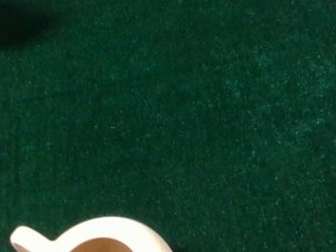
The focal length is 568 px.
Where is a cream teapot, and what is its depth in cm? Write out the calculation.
Position in the image: (98, 249)
Edge pixels: (11, 241), (163, 241)
Size in the image = 163 - 11 = 152 px
Real size ~ 9.0 cm
Distance from the camera = focal length * real size / size in the image = 568 * 9.0 / 152 = 33.6 cm
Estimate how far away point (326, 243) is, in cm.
36.9
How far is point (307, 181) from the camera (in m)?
0.398
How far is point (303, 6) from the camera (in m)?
0.505
